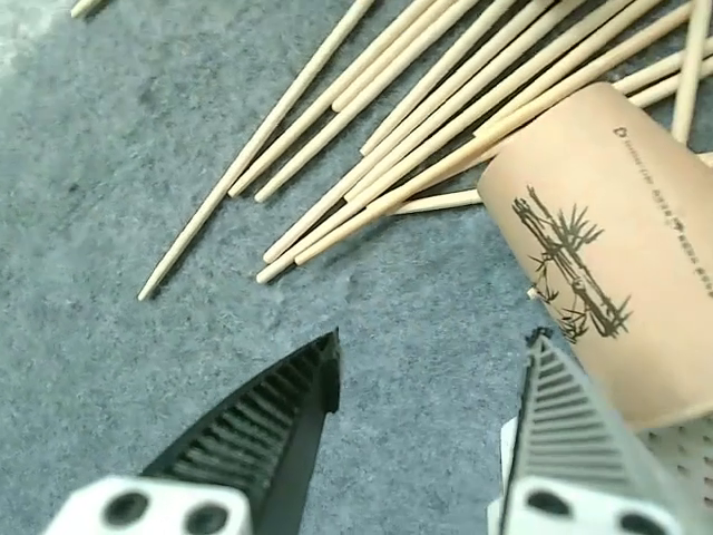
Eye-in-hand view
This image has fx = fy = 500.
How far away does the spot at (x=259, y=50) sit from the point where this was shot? Estimated at 21.7 cm.
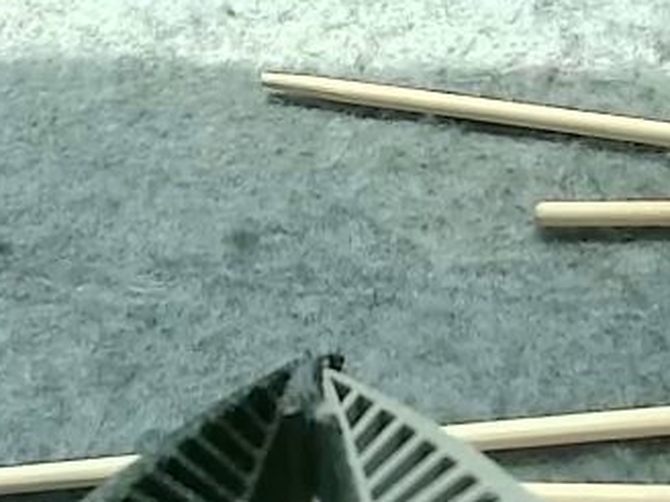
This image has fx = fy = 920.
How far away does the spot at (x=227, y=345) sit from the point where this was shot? Estimated at 20.7 cm.
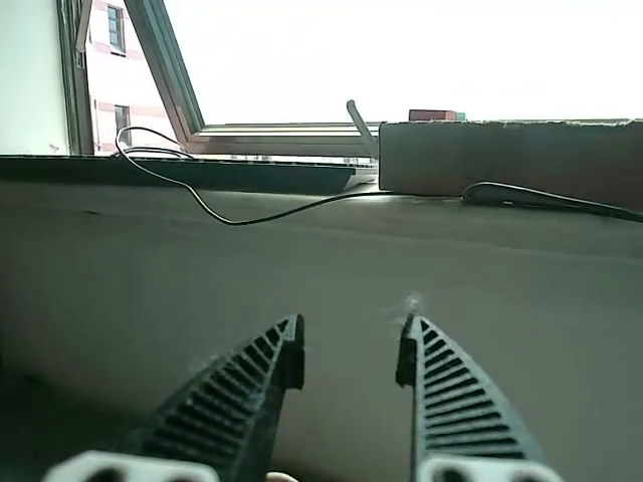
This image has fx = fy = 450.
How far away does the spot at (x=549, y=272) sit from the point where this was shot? Estimated at 31.5 cm.
